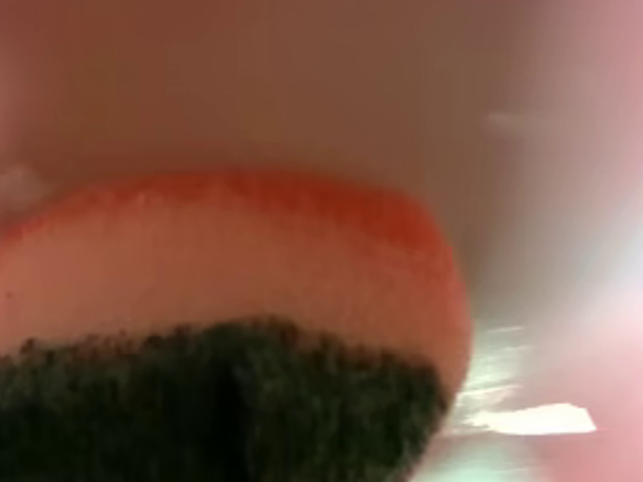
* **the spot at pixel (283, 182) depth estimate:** 79mm
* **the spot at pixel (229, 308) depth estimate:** 73mm
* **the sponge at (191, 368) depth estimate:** 69mm
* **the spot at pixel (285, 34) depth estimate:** 74mm
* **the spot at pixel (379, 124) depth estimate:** 77mm
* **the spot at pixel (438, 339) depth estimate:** 81mm
